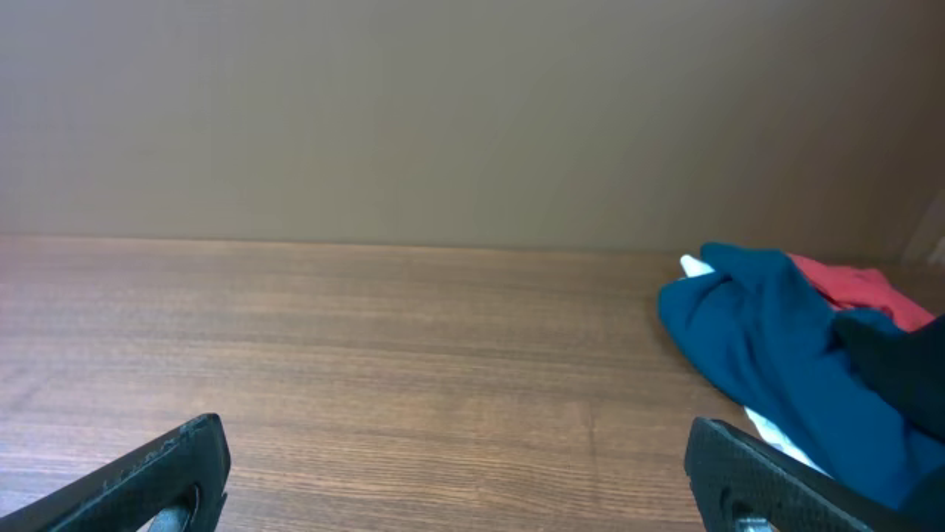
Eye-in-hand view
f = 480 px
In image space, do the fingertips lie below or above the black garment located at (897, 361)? In the photo, the fingertips are below the black garment located at (897, 361).
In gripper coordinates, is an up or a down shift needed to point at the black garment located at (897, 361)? The gripper should go down.
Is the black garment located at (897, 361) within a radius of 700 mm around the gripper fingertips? yes
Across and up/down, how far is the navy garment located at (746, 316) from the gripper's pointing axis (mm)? You'd move 233 mm to the right and 136 mm down.
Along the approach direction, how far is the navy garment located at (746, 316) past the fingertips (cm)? That'd be 27.8 cm.
